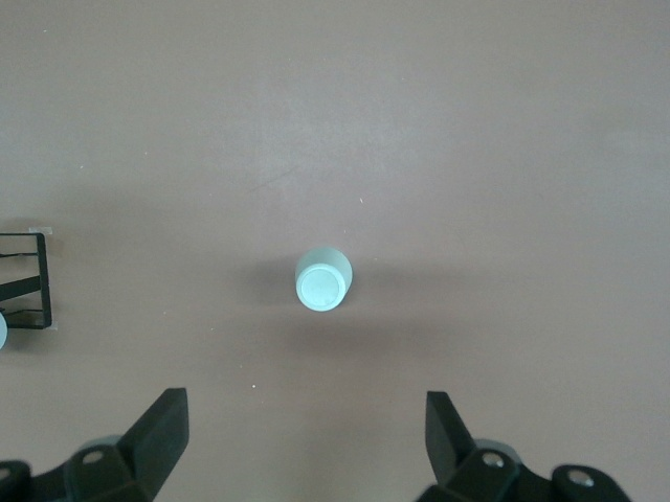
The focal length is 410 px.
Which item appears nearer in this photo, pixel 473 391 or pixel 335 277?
pixel 335 277

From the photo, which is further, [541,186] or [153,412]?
[541,186]

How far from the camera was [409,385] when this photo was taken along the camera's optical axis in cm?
56.6

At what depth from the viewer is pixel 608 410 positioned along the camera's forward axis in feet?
1.861

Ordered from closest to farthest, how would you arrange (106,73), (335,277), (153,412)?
(153,412), (335,277), (106,73)

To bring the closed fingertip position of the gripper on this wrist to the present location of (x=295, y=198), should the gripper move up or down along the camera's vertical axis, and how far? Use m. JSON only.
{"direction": "up", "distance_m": 0.131}

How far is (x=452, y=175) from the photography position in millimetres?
525

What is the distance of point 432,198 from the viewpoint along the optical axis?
1.738 feet

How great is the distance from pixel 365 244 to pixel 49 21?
488mm

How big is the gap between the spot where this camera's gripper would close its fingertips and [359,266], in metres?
0.384

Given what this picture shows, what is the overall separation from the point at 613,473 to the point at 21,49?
0.989 metres

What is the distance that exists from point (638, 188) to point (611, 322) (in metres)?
0.182

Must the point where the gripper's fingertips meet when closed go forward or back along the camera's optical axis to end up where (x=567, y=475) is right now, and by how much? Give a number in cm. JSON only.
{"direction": "back", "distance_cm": 6.7}

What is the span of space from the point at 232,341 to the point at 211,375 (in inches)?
2.37

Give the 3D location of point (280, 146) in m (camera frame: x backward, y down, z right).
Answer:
(-0.523, -0.137, -0.074)

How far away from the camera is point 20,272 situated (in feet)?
1.797

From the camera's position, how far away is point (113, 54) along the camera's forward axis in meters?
0.510

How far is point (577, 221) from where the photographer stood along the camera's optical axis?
0.531 metres

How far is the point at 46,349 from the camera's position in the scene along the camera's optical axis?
1.857 feet

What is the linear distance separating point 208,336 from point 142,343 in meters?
0.095

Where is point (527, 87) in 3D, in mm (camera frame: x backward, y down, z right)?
(-508, -209, 240)

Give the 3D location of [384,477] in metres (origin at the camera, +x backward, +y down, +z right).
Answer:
(-0.587, 0.328, 0.069)

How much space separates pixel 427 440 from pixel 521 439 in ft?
1.735

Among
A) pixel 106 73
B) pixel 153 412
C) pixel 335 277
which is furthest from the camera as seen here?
pixel 106 73

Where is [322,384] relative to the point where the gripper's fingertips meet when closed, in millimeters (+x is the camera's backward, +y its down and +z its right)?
(-404, 125, -10)

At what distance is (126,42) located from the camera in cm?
50.7

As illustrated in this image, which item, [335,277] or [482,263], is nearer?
[335,277]
